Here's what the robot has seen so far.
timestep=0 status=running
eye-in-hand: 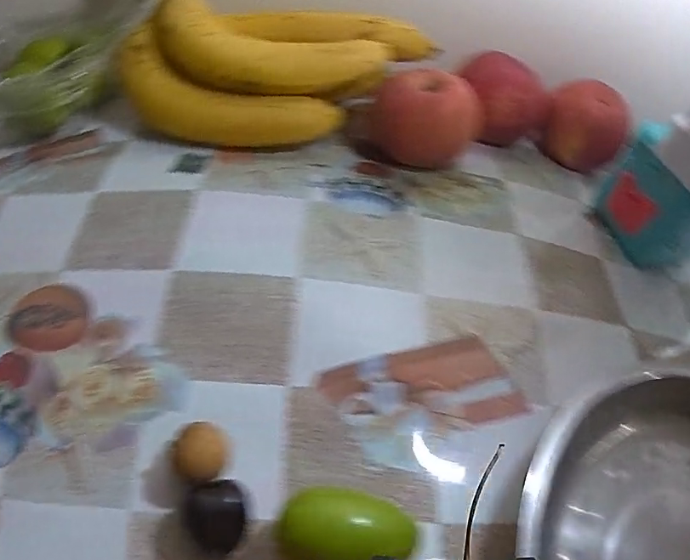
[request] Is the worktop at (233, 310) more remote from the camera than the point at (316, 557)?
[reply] Yes
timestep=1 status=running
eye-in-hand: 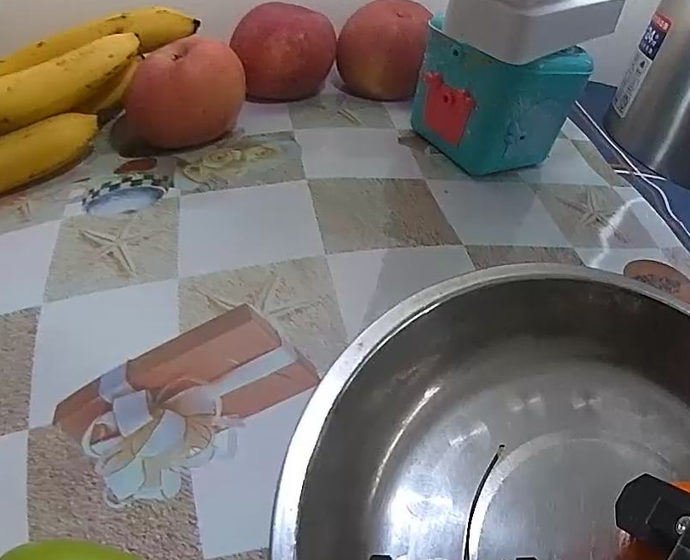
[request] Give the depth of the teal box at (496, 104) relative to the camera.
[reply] Approximately 269 millimetres
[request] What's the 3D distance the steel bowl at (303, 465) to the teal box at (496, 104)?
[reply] Approximately 218 millimetres
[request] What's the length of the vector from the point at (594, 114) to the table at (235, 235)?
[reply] Approximately 341 millimetres
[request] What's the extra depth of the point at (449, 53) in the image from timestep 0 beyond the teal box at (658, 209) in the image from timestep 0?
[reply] Approximately 115 millimetres
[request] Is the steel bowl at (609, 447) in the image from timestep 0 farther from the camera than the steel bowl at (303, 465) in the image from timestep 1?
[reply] Yes
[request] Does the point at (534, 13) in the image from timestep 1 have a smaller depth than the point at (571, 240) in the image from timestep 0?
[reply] Yes
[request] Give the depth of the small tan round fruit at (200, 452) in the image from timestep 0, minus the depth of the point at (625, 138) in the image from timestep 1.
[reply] -186 millimetres
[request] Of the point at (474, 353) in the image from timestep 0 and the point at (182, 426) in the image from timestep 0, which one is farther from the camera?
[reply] The point at (474, 353) in the image from timestep 0
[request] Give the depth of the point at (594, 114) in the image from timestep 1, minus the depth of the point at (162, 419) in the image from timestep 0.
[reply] 199 millimetres
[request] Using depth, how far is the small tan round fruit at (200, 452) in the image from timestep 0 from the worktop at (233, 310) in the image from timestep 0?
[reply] Approximately 85 millimetres
